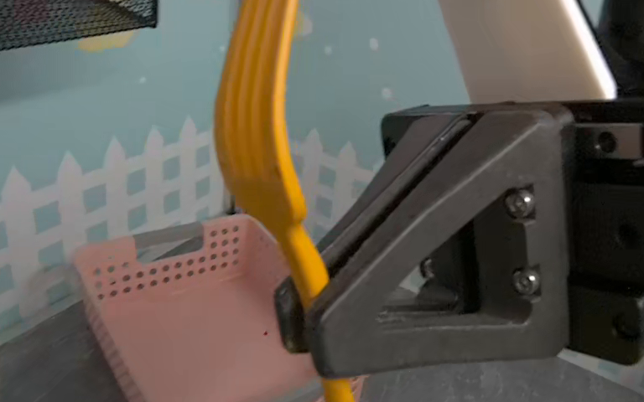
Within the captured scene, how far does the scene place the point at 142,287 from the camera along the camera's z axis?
2.371 ft

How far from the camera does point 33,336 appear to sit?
0.67 meters

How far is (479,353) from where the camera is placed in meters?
0.14

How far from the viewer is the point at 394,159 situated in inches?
6.28

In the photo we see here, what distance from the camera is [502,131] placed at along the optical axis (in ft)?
0.46

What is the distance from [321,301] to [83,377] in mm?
577

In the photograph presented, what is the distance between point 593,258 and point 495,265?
28 mm

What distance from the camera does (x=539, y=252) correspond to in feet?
0.46

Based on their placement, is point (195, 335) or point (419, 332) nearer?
point (419, 332)

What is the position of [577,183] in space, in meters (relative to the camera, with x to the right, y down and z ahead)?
(0.071, -0.005, 0.144)

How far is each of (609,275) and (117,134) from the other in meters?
0.70

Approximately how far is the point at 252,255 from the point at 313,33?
304mm

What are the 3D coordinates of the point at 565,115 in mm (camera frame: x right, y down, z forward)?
(66, -21, 141)

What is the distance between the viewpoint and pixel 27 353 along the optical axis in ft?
2.15

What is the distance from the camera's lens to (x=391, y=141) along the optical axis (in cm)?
19.3

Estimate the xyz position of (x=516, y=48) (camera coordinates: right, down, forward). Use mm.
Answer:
(59, -43, 160)

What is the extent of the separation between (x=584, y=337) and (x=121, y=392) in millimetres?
558

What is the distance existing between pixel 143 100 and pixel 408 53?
343 millimetres

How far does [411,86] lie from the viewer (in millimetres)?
758
